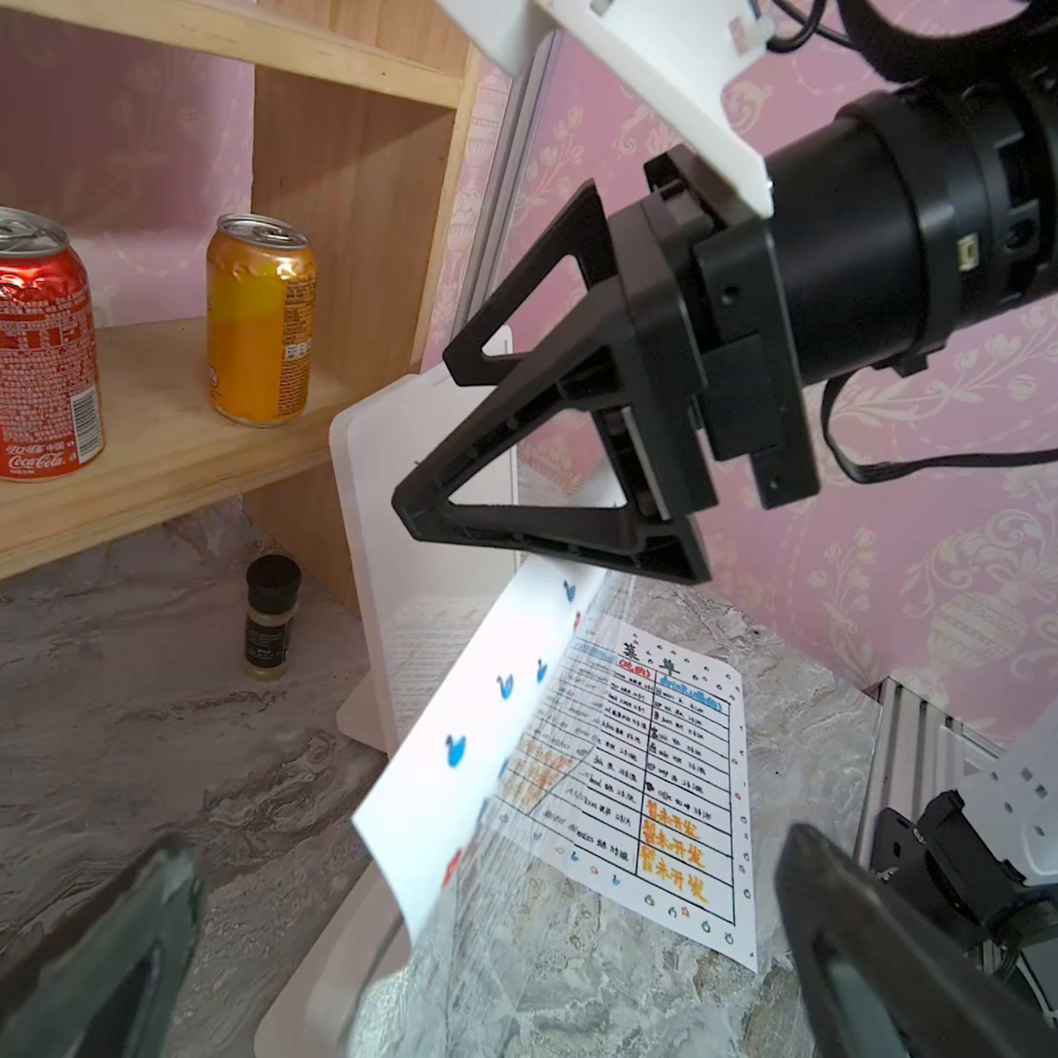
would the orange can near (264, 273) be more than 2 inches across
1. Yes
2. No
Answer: 1
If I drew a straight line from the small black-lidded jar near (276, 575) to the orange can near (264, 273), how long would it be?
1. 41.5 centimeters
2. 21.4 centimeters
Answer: 2
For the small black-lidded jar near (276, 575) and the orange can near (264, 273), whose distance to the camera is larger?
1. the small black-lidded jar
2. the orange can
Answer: 1
